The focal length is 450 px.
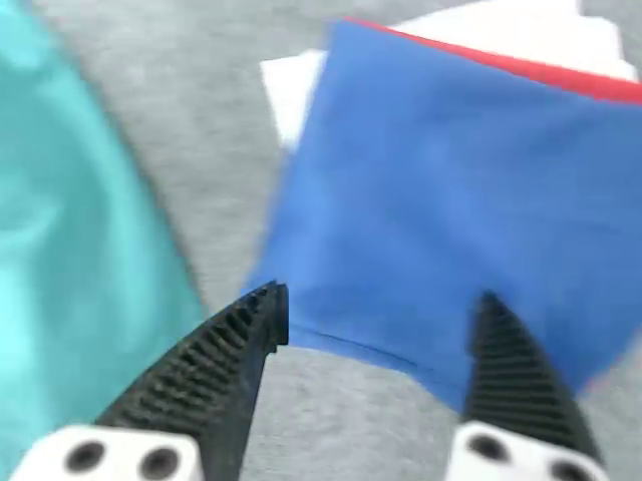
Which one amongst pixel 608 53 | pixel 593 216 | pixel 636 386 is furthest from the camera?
pixel 636 386

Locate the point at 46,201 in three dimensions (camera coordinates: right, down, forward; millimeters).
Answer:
(-146, -18, 248)

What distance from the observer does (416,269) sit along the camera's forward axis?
0.684ft

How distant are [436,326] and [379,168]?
0.08 metres

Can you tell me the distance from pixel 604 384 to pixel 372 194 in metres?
0.19

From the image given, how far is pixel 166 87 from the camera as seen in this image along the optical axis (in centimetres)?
24.4

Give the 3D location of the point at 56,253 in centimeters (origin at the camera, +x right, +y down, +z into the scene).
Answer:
(-13.9, 0.9, 24.5)

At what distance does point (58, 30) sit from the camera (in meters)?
0.24

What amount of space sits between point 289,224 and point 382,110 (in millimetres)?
67

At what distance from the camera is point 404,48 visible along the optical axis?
203 mm

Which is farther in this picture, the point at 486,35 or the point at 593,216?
the point at 486,35

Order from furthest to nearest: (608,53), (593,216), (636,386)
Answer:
1. (636,386)
2. (608,53)
3. (593,216)

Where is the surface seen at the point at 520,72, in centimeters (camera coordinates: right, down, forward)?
(9.1, -7.3, 20.4)

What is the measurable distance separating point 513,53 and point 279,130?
0.413 feet

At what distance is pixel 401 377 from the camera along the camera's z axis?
0.872ft

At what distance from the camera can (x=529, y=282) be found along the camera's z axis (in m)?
0.20

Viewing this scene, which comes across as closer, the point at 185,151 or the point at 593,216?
the point at 593,216

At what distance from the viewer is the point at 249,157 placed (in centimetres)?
24.9

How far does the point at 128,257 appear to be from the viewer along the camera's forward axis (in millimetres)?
251

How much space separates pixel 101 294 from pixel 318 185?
135 millimetres

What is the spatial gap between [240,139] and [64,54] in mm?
103

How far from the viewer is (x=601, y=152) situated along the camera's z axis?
0.18 metres

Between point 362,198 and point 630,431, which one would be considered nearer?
point 362,198
